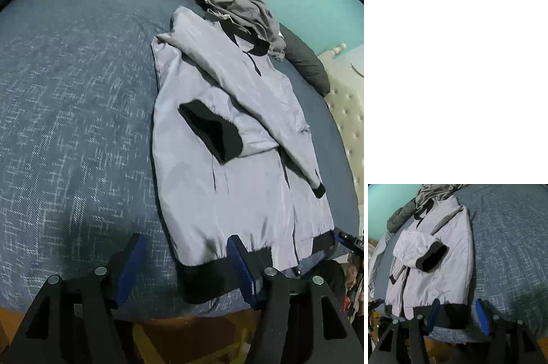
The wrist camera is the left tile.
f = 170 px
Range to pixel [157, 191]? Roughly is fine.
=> 16 cm, roughly.
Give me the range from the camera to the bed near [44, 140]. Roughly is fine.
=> 11 cm or so.
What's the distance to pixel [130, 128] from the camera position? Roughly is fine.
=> It's roughly 16 cm from the lens.
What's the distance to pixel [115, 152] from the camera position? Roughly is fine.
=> The depth is 14 cm.
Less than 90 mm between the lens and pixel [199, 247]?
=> No
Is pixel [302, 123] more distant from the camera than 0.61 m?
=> No
